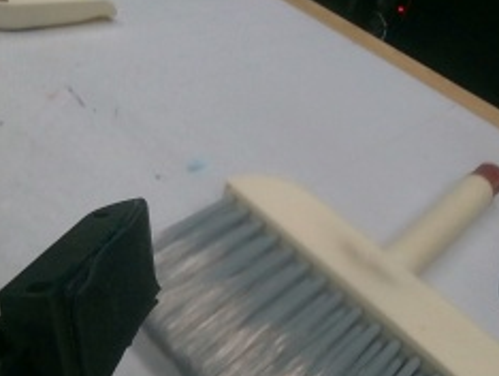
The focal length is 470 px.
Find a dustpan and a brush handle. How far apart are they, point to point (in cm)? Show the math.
Dustpan: pixel (33, 3), depth ≈ 29.8 cm
Brush handle: pixel (453, 212), depth ≈ 25.8 cm
Difference in the image plane ≈ 29.1 cm
Depth difference = 29.8 − 25.8 = 4.0 cm
Straight-line distance = √(difference in the image plane² + depth difference²) = √(29.1² + 4.0²) = 29.4 cm
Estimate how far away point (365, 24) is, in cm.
189.4
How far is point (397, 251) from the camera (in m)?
0.226
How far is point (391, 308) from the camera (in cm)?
18.6
